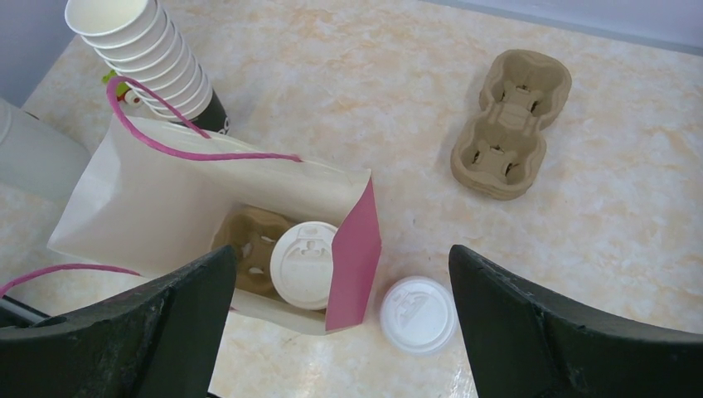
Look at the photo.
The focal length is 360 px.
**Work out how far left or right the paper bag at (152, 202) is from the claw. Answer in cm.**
Estimate: 18.0 centimetres to the left.

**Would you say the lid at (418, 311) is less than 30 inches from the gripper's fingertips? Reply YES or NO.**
YES.

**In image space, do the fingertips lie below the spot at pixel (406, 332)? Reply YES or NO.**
NO.

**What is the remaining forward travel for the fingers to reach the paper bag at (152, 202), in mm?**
Around 132 millimetres to go.

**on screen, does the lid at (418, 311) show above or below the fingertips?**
In the photo, the lid at (418, 311) is below the fingertips.

